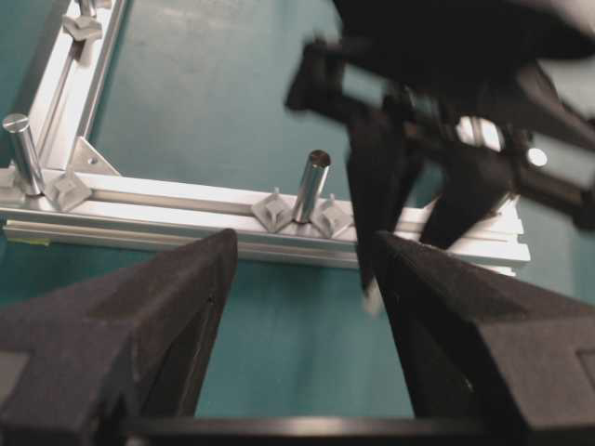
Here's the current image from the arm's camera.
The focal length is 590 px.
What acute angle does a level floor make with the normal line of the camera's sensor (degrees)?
approx. 55 degrees
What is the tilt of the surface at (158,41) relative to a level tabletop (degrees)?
approx. 0 degrees
